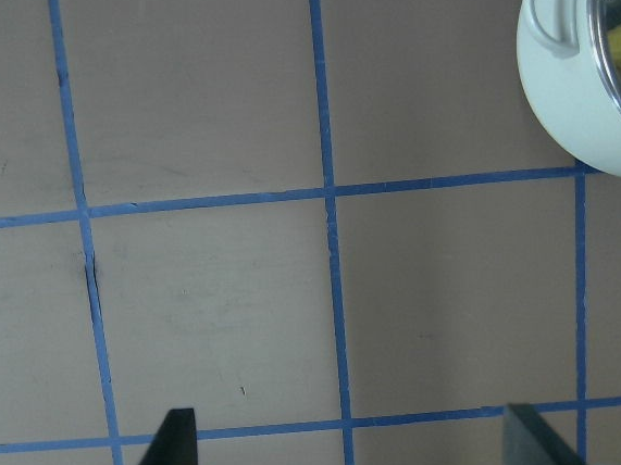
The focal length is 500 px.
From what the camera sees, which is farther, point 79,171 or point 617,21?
point 79,171

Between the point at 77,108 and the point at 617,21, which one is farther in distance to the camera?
the point at 77,108

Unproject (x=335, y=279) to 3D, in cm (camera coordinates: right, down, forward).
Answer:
(2.5, 4.7, 49.6)

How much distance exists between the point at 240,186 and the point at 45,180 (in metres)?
0.189

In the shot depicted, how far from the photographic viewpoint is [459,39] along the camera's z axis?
467mm

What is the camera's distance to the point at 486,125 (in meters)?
0.477

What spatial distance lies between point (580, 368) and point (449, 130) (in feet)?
0.901

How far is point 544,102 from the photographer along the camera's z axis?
42.1 cm

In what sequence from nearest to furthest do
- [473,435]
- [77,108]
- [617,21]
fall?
[617,21] → [77,108] → [473,435]

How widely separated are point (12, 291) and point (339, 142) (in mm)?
356

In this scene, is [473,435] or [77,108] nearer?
[77,108]

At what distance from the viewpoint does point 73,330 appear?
0.503 m

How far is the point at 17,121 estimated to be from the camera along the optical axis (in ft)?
1.564

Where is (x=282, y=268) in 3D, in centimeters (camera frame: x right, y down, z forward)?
(-2.8, 3.6, 49.4)

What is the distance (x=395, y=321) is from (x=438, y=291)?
52mm

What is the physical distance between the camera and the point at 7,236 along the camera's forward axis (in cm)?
49.1

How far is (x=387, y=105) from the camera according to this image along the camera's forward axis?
1.557ft

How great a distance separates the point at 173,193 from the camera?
0.485m

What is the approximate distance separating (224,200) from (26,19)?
247 mm

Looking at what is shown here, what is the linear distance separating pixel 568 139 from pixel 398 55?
6.54 inches

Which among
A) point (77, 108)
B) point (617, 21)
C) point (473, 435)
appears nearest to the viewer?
point (617, 21)

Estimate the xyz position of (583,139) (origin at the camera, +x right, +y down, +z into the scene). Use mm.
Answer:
(219, -75, 404)

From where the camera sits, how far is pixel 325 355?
505 millimetres
